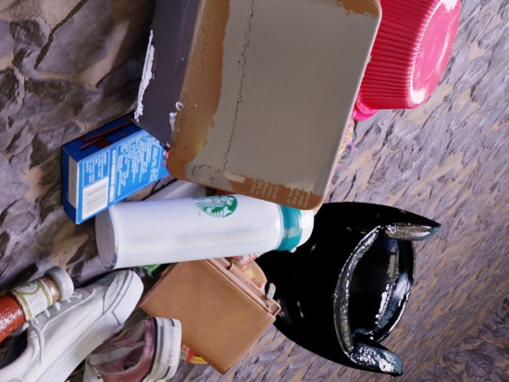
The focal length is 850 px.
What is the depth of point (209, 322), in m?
0.950
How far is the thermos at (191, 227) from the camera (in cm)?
86.9
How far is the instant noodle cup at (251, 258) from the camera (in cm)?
99.1
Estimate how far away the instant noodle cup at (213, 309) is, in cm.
107.0
